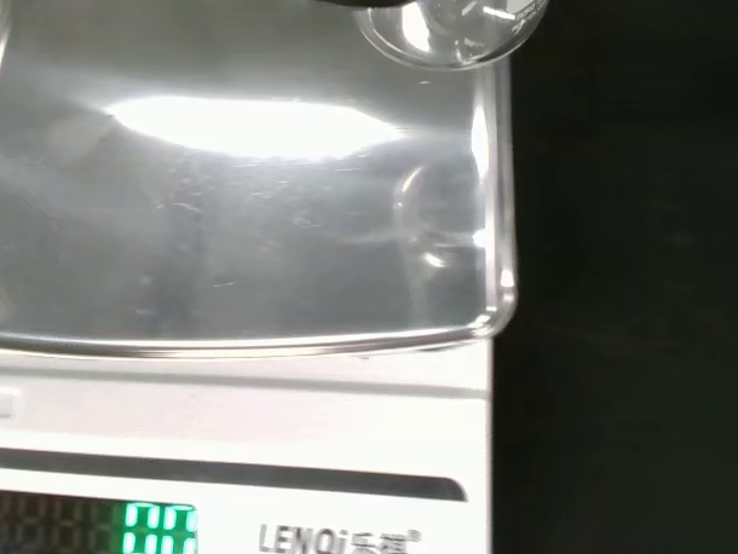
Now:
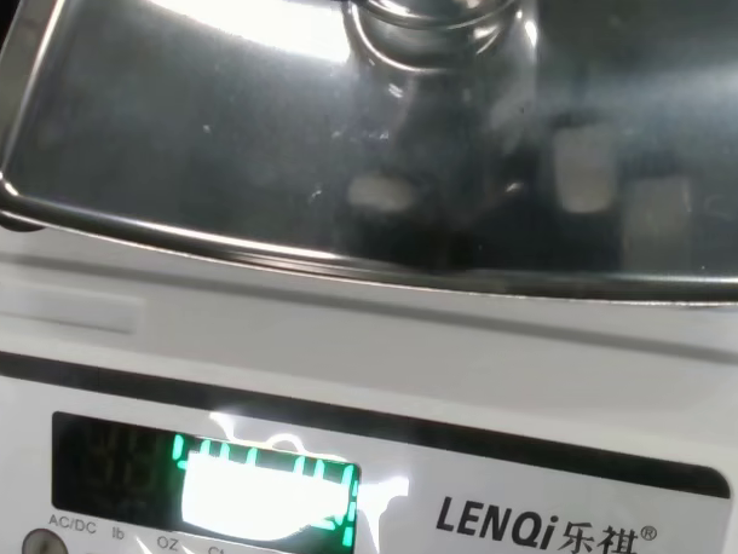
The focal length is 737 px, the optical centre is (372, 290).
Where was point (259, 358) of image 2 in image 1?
[114, 429]
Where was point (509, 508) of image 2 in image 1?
[310, 527]
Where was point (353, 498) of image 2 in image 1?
[193, 535]
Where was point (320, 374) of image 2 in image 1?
[161, 437]
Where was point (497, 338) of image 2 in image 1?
[297, 394]
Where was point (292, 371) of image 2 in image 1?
[140, 437]
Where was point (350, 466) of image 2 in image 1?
[190, 508]
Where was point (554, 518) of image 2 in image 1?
[344, 531]
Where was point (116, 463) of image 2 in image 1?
[8, 526]
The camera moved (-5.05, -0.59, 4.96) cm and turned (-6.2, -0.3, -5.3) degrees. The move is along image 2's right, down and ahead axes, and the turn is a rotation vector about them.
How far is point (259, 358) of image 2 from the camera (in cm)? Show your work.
Same point in image 1: (114, 429)
Lens distortion: small
Without the rotation = (114, 429) rotated by (6.2, 0.3, 5.3) degrees = (114, 324)
Disparity in x = 114 - 259 = -145 px
Pixels from centre = 114 - 372 = -258 px
Depth = (focal length * move right - pixels from centre * move ahead) / disparity = (737 * (-5.05) - (-258) * 4.96) / (-145) = (-3721.85 - (-1279.68)) / (-145) = -2442.17 / (-145) = 16.8 cm
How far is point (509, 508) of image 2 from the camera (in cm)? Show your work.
Same point in image 1: (310, 527)
Lens distortion: small
Without the rotation = (310, 527) rotated by (6.2, 0.3, 5.3) degrees = (298, 435)
Disparity in x = 298 - 509 = -211 px
Pixels from centre = 298 - 372 = -74 px
Depth = (focal length * move right - pixels from centre * move ahead) / disparity = (737 * (-5.05) - (-74) * 4.96) / (-211) = (-3721.85 - (-367.04)) / (-211) = -3354.81 / (-211) = 15.9 cm
